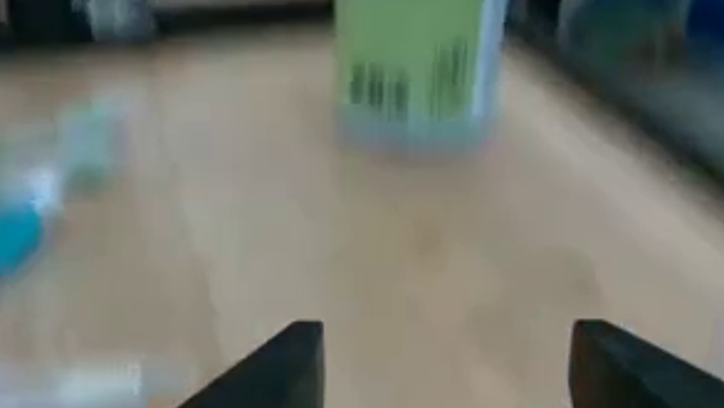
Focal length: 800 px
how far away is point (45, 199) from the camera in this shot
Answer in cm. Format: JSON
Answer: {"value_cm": 41.9}
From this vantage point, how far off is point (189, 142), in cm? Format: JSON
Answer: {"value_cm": 51.2}
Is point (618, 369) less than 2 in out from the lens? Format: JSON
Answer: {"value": false}
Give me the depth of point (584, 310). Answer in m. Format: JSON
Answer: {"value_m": 0.380}
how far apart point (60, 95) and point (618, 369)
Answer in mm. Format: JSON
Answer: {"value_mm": 546}
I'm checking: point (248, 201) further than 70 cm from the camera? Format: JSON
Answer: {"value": false}
